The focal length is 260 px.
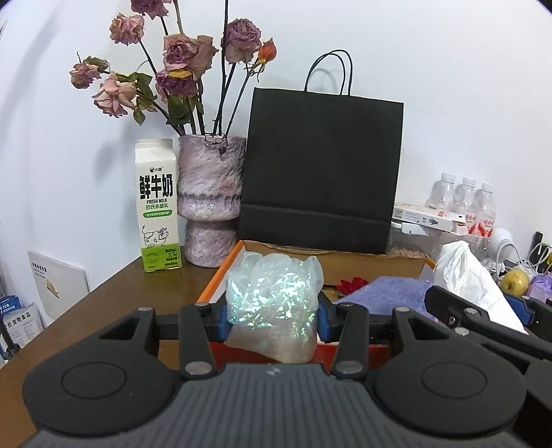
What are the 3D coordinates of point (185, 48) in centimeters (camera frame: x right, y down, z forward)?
(-12.2, -24.8, 27.1)

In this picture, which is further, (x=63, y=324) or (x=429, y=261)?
(x=429, y=261)

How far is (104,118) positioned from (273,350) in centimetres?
71.0

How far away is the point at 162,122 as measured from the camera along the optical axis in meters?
0.519

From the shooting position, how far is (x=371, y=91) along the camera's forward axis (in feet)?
1.465

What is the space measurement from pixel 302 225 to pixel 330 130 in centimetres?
16.3

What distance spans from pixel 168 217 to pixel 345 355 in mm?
413

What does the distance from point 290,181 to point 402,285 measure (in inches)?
9.21

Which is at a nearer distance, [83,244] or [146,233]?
[146,233]

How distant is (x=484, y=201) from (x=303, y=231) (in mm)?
437

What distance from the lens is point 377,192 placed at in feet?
1.279

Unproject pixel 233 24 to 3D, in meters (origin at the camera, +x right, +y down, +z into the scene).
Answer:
(-0.060, -0.298, 0.281)

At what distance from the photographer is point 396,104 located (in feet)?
1.123

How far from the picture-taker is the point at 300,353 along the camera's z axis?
11.5cm

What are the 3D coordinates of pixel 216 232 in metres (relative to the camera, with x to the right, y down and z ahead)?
(-0.105, 0.004, 0.456)

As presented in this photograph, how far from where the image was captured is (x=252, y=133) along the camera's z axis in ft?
1.309

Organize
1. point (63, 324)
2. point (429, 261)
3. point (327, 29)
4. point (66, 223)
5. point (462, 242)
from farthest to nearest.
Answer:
point (66, 223)
point (327, 29)
point (429, 261)
point (63, 324)
point (462, 242)

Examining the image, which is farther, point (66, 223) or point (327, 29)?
point (66, 223)

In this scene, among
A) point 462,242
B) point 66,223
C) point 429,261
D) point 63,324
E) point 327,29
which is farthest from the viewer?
point 66,223

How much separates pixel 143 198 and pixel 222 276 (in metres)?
0.209

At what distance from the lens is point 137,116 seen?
350mm

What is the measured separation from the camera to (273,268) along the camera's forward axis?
0.421 feet

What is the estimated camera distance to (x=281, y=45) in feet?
1.445
